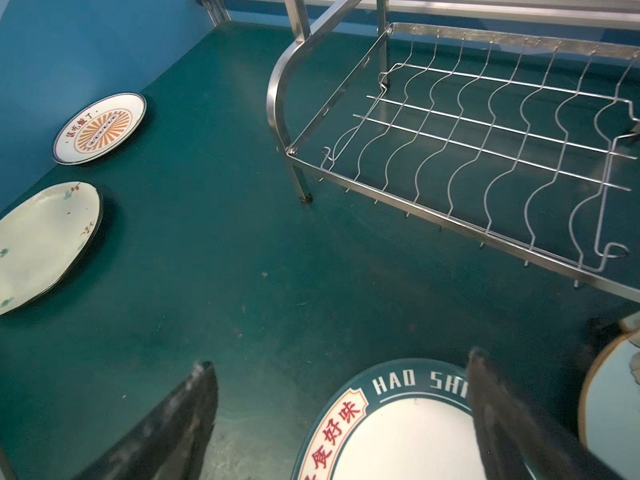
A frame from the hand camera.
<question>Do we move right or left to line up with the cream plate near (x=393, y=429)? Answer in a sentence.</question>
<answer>Compared with the jaws, the cream plate near (x=393, y=429) is off to the right.</answer>
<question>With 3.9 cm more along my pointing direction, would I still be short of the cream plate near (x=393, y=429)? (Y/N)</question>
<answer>Y</answer>
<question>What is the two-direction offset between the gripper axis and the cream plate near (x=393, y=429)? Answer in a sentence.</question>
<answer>It's 4.7 cm right and 14.6 cm down in the gripper's frame.</answer>
